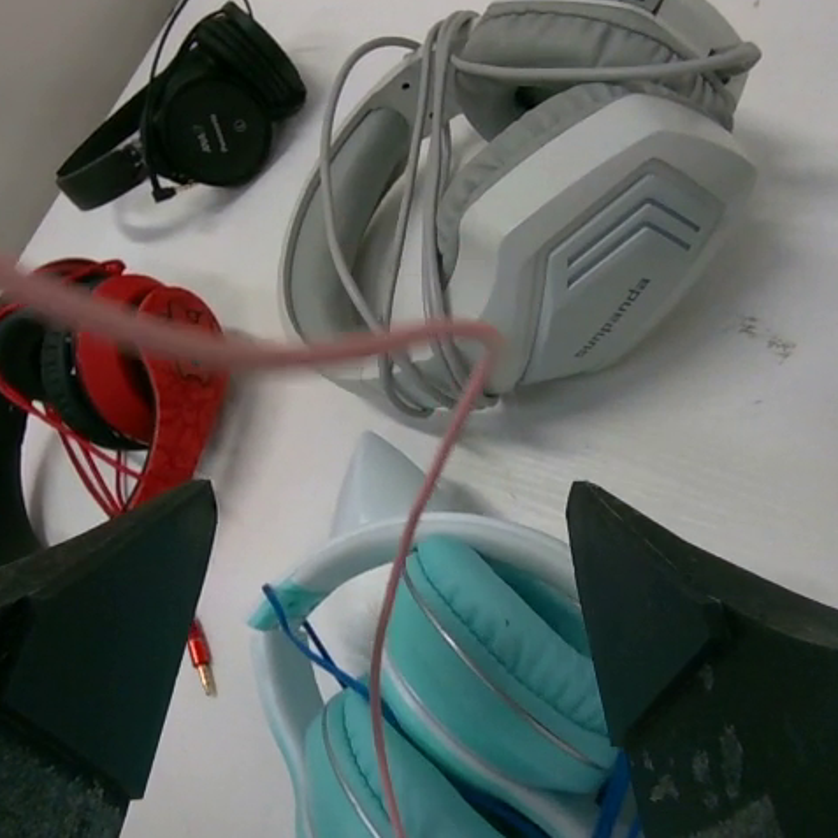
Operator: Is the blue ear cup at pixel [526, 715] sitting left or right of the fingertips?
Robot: Right.
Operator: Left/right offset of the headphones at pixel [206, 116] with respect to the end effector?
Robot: Left 0.12 m.
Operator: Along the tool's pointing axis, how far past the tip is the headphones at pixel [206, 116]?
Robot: About 0.31 m.
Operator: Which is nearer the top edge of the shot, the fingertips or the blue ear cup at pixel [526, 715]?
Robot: The fingertips.
